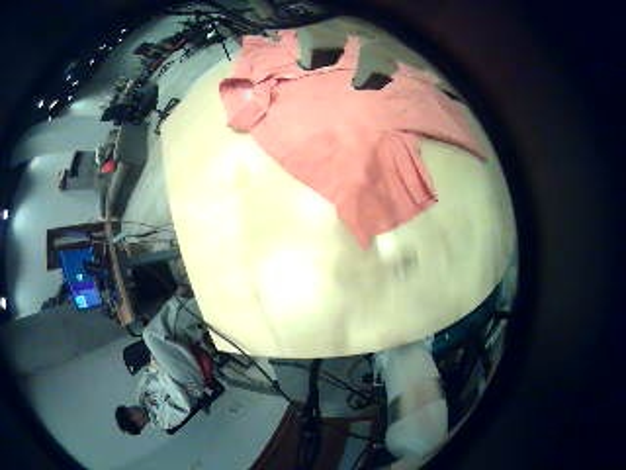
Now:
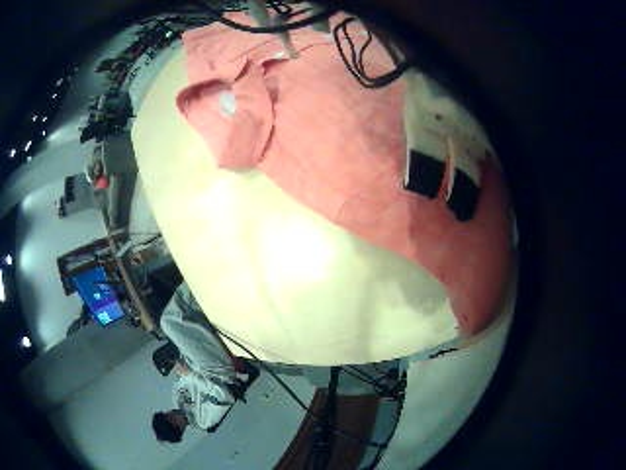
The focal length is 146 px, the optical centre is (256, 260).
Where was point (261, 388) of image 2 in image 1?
[227, 404]
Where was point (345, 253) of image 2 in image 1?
[333, 259]
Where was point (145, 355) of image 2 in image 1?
[116, 350]
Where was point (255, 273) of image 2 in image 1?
[259, 270]
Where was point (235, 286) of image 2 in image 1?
[238, 281]
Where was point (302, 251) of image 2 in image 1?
[302, 255]
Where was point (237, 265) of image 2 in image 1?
[245, 262]
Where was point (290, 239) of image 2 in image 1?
[294, 245]
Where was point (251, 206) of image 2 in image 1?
[268, 215]
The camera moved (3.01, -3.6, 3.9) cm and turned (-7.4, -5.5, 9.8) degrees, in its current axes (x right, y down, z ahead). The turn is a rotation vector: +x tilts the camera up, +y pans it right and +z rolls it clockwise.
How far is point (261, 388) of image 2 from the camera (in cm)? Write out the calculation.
In image 1: (227, 404)
Lens distortion: too large to triangulate
Depth by eye ≈ 132.3 cm
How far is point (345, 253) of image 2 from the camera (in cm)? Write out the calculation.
In image 1: (333, 259)
Lens distortion: too large to triangulate
Depth by eye ≈ 12.9 cm
